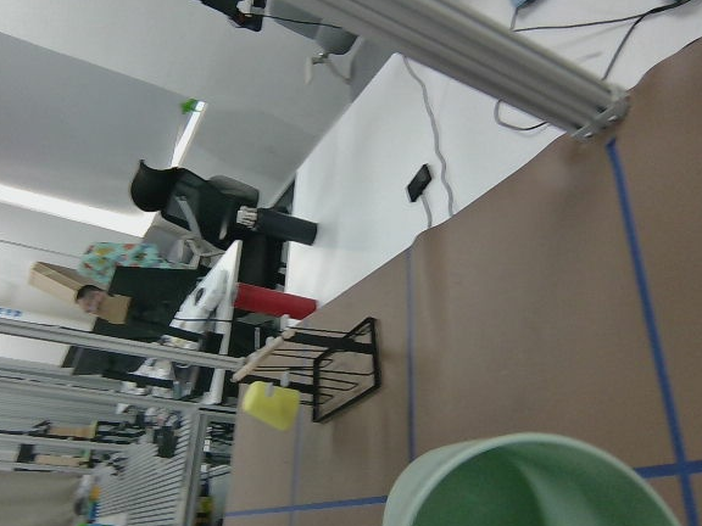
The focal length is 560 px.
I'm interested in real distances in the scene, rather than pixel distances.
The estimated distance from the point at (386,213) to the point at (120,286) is 1.33 metres.
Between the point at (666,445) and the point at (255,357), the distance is 0.67 metres.
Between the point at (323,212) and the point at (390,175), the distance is 0.36 metres.
